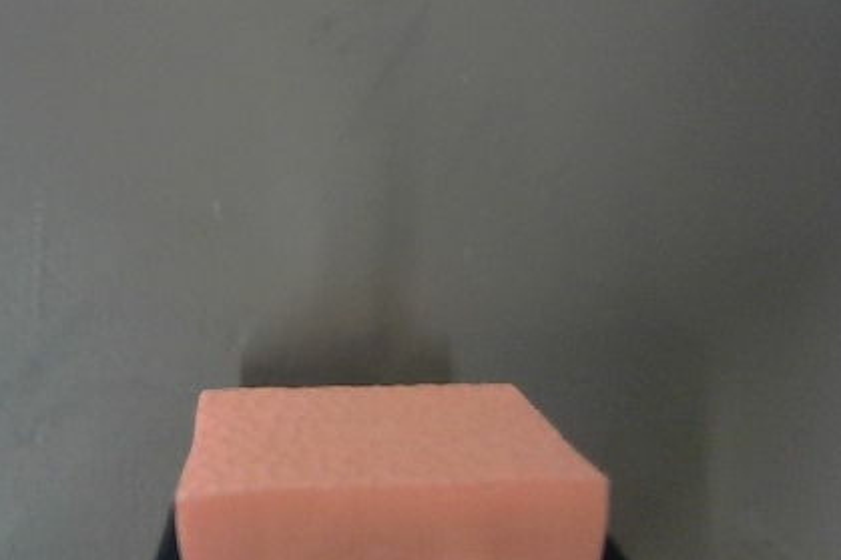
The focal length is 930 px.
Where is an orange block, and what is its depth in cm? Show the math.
Position in the image: (380, 536)
Edge pixels: (179, 536), (603, 536)
Size in the image = 603 − 179 = 424 px
Actual size ≈ 5.4 cm
Distance from the camera = focal length × actual size / size in the image = 930 × 5.4 / 424 = 11.8 cm
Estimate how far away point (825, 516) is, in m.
0.19
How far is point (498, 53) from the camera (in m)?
0.19
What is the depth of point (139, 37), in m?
0.18
